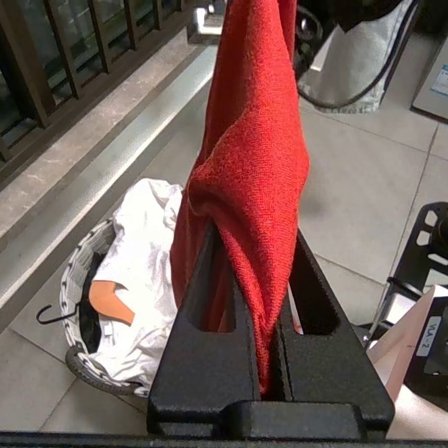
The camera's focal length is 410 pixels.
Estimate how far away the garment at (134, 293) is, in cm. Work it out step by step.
Physical size ≈ 40.0 cm
Endpoints: (130, 380), (141, 180)
Apparent size = √((141 − 130)² + (380 − 180)²) = 200 px
Distance = focal length × physical size / apparent size = 410 × 40.0 / 200 = 82.0 cm
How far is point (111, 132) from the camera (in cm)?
109.1
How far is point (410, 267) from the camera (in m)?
0.652
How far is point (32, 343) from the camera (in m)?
1.043
